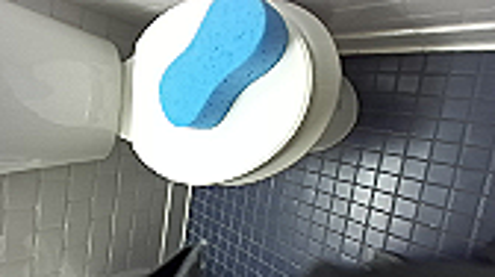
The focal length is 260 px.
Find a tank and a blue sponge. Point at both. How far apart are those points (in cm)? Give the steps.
Tank: at (60, 66), depth ~ 58.1 cm
Blue sponge: at (234, 51), depth ~ 34.5 cm
Offset in the image plane ~ 40.4 cm
Depth offset = 58.1 - 34.5 = 23.6 cm
Total distance = sqrt(offset in the image plane**2 + depth offset**2) = sqrt(40.4**2 + 23.6**2) = 46.8 cm
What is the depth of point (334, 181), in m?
0.762
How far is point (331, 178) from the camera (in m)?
0.769
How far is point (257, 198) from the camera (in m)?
0.947
